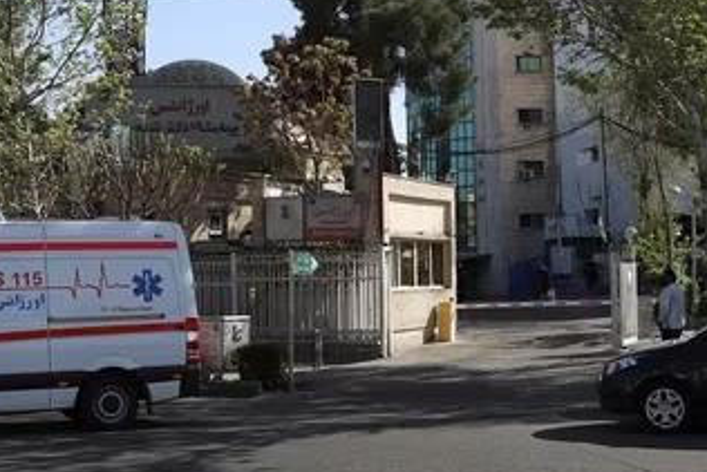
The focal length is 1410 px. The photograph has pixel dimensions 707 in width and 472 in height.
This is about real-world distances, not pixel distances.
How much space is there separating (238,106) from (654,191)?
15047 millimetres

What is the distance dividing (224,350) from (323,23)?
85.5 ft

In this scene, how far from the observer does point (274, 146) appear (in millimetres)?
39851

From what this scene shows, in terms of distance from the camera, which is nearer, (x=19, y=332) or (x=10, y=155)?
(x=19, y=332)

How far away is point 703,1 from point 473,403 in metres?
6.70

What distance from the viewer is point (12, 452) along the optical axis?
14011 millimetres

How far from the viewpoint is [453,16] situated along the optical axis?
160ft

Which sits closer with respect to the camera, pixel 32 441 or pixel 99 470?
pixel 99 470

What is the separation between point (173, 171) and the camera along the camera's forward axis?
2805 cm

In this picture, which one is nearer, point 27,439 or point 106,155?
point 27,439

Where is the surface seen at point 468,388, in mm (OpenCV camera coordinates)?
(1751, 2320, 21585)

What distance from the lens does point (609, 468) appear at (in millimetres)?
12287

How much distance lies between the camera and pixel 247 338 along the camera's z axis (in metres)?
24.5

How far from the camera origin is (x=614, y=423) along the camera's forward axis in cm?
1611

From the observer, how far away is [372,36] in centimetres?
4786

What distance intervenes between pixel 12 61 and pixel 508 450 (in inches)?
568

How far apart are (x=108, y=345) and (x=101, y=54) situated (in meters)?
10.4

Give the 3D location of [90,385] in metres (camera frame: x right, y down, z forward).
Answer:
(-3.02, 1.72, 16.09)

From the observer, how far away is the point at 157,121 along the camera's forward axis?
3334 cm

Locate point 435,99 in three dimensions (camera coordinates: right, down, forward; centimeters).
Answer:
(298, -501, 5170)

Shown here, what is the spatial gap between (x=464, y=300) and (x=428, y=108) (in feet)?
77.6

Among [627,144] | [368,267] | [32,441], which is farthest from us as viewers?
[627,144]

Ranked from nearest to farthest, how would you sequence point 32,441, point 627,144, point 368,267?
point 32,441
point 368,267
point 627,144
